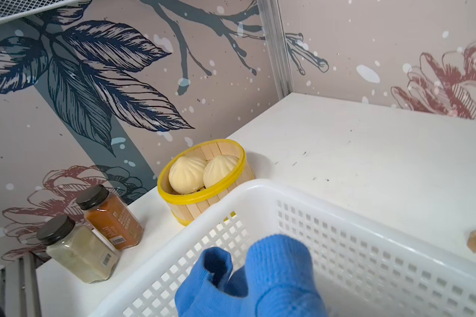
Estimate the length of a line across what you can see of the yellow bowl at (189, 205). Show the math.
Actual span ≈ 15.9 cm
Edge pixels: (165, 201), (242, 148)
Span in the image = √((242 - 165)² + (201 - 148)²) = 93 px
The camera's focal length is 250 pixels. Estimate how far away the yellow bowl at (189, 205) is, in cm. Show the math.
Distance = focal length × actual span / span in the image = 250 × 15.9 / 93 = 42.7 cm
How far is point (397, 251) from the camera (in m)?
0.21
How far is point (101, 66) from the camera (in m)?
0.49
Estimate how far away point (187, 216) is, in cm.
42.2
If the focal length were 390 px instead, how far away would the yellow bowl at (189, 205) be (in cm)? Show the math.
Distance = focal length × actual span / span in the image = 390 × 15.9 / 93 = 66.7 cm
